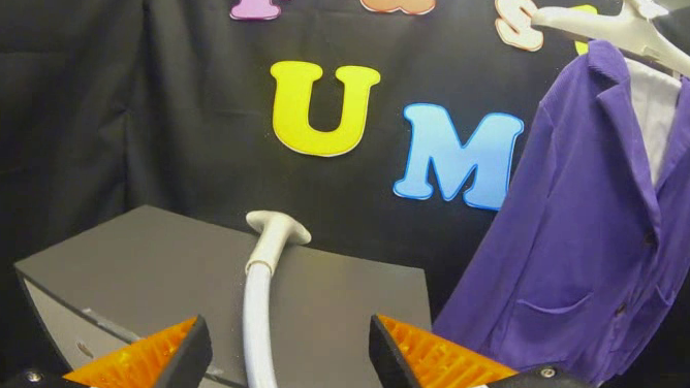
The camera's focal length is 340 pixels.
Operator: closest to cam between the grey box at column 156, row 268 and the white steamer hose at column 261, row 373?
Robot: white steamer hose
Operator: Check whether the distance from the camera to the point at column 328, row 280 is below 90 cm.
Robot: yes
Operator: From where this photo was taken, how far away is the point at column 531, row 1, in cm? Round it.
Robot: 83
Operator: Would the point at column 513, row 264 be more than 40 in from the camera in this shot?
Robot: no
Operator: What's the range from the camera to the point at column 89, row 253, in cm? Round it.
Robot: 40
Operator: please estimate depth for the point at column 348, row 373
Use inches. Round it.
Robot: 11
